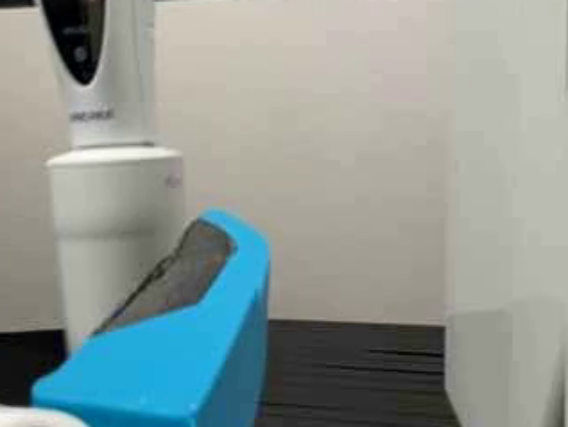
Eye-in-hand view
Along the camera's viewing axis, the white pipette seen at (97,0) is 208 millimetres out.
In camera coordinates, point (502,291) has a depth of 405 millimetres.
From the camera's viewpoint, the farther of point (4,302) and point (479,171) is point (4,302).
Between point (296,262) and point (301,343), the lens is nearest to point (301,343).
In camera coordinates, point (244,165) has a depth of 988 millimetres.
The camera is separated from point (305,49) by 928 millimetres.
